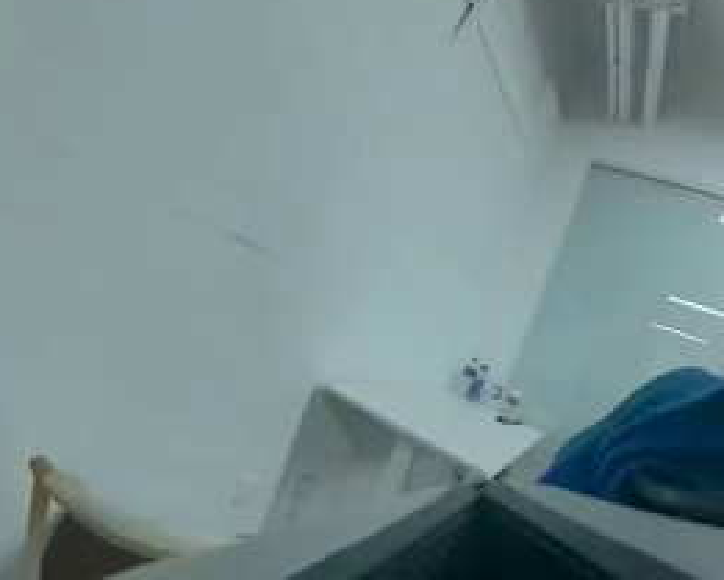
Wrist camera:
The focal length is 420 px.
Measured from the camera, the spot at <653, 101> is 179 cm away.
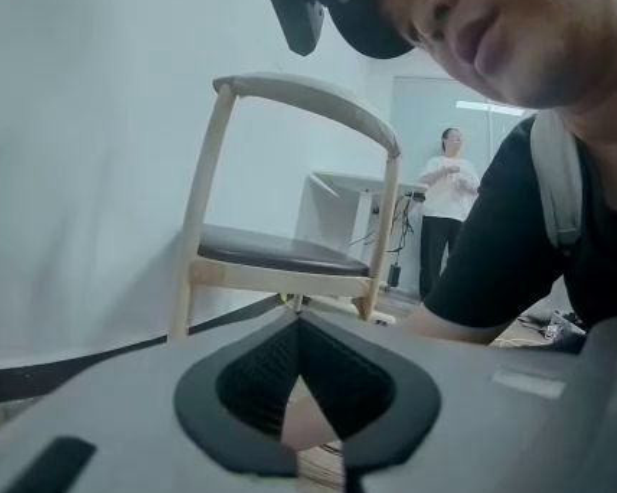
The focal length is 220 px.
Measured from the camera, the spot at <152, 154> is 39 cm away.
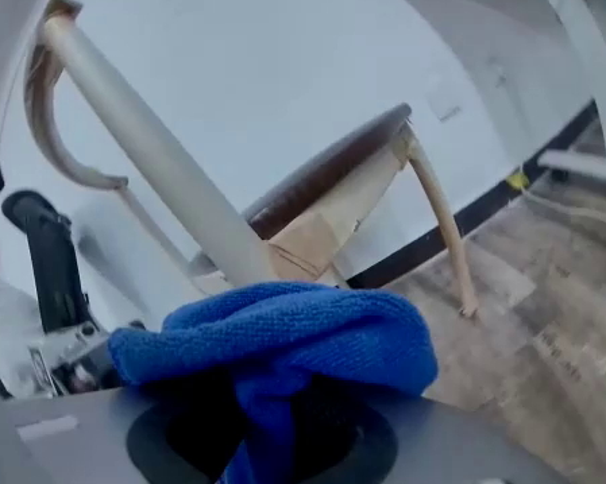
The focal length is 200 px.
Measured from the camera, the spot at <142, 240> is 63 cm away.
